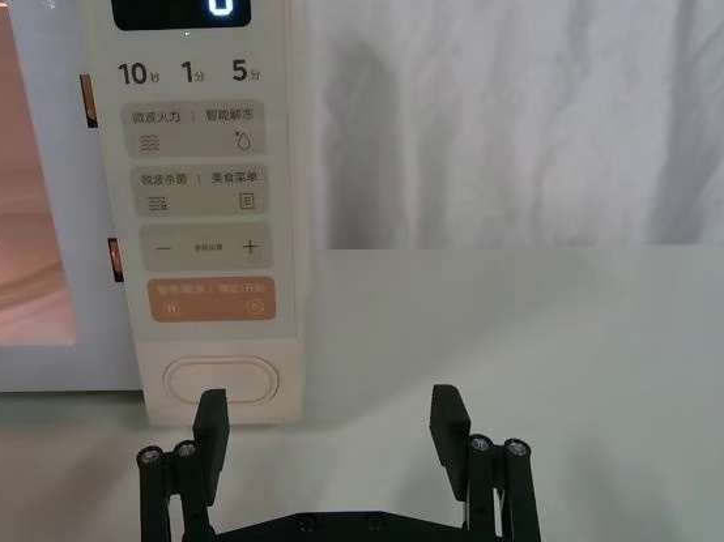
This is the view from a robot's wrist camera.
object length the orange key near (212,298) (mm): 59
